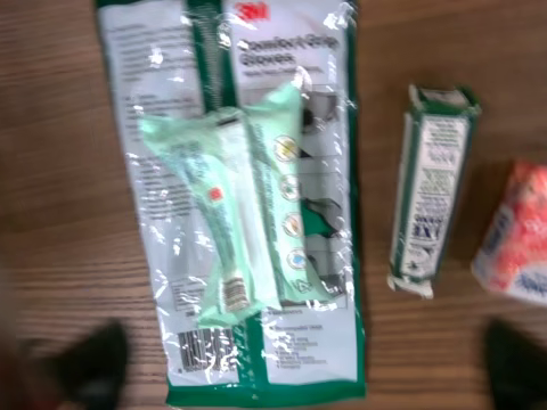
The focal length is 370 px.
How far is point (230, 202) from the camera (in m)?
0.180
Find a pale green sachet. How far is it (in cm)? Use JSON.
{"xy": [199, 146], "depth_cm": 17.4}
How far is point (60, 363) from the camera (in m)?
0.071
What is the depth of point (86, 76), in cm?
21.9
